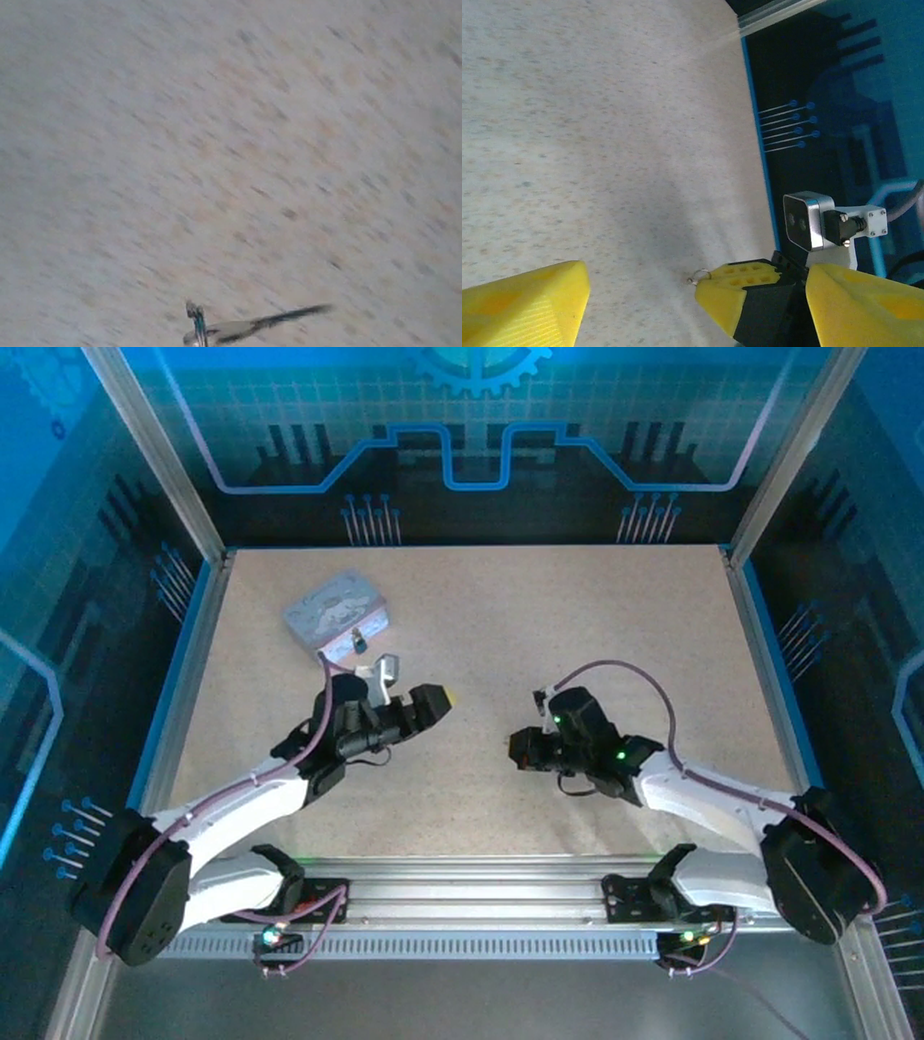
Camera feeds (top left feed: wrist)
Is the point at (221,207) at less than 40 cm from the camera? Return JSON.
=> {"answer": true}
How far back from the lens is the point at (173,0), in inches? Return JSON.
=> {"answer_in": 9.2}
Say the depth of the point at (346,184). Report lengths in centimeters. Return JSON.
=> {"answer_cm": 17.6}
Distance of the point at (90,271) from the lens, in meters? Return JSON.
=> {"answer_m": 0.244}
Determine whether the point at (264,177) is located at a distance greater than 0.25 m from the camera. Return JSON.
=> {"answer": false}
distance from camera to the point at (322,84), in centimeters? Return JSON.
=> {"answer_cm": 18.6}
